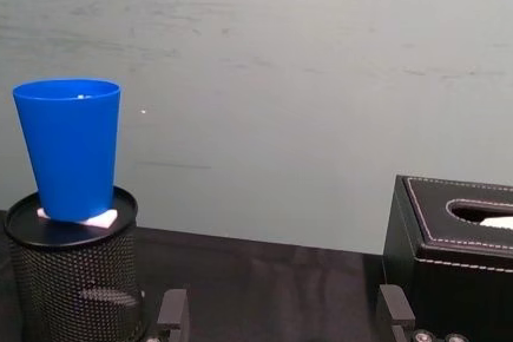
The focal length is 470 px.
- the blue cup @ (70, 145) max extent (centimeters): 9.5
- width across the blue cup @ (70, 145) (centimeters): 5.1
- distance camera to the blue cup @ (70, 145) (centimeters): 26.7
